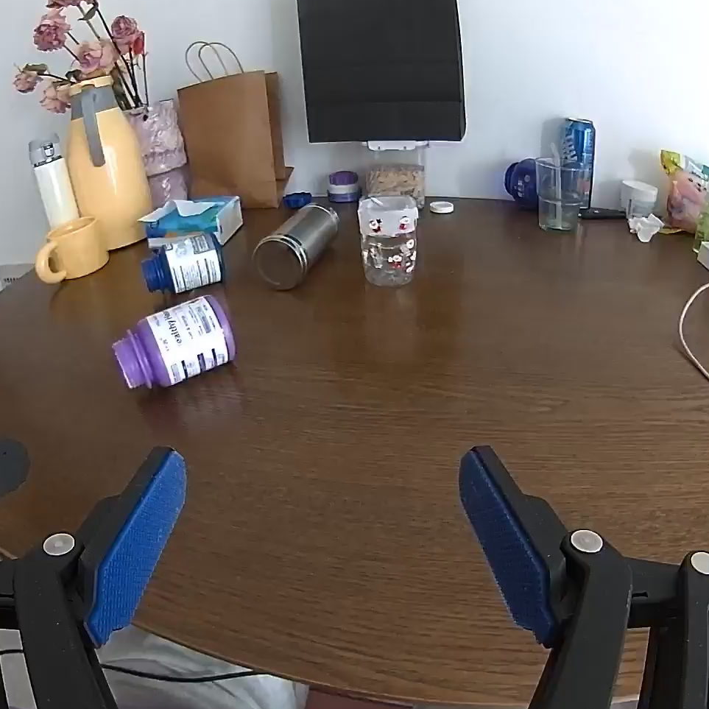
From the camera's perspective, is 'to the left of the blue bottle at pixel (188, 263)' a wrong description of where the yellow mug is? no
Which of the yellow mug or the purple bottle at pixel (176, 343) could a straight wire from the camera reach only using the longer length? the yellow mug
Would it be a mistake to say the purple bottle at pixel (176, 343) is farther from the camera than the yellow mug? yes
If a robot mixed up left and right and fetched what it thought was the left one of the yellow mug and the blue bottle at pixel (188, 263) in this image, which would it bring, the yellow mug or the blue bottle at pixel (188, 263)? the blue bottle
